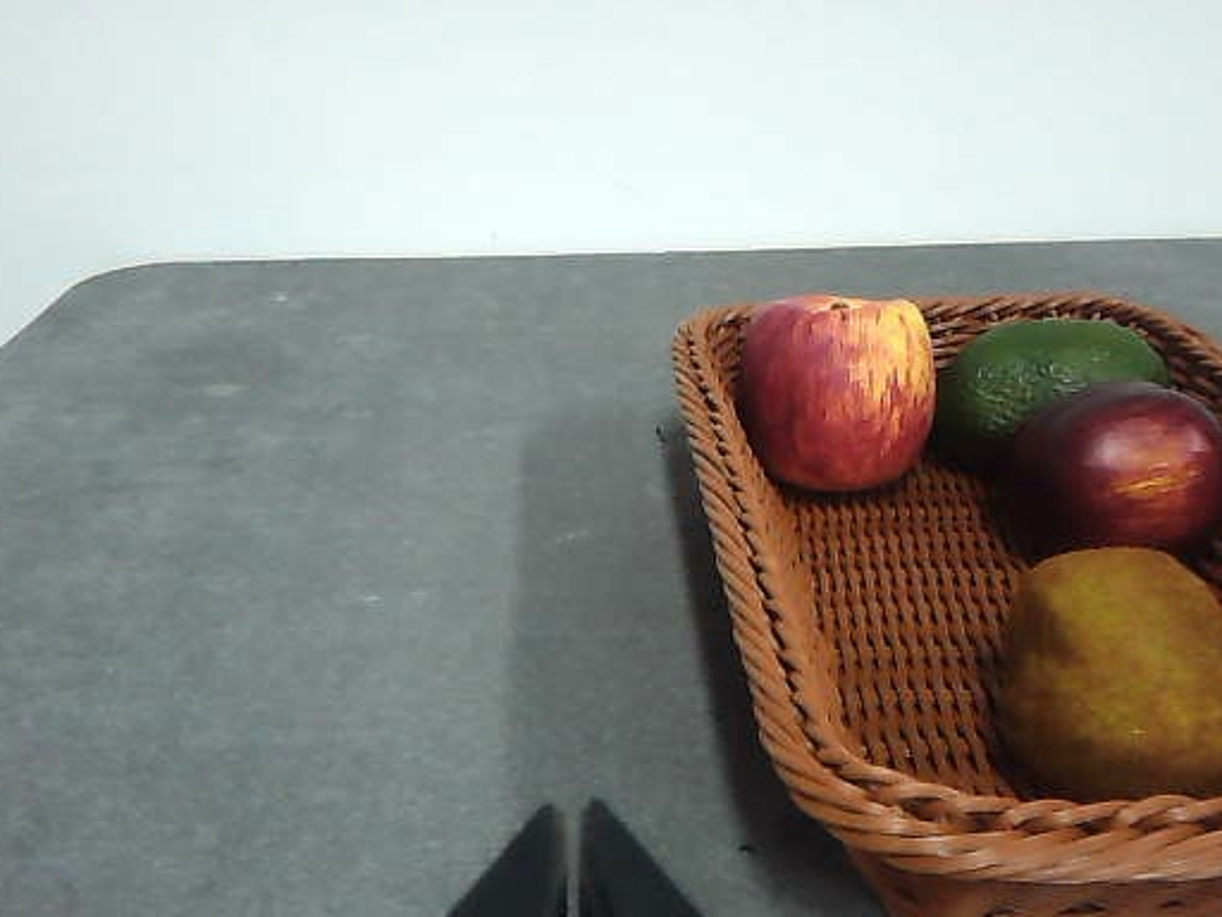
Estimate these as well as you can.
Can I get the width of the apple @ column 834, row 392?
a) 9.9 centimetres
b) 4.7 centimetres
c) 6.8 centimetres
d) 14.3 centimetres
c
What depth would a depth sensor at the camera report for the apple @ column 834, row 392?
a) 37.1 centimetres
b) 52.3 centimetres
a
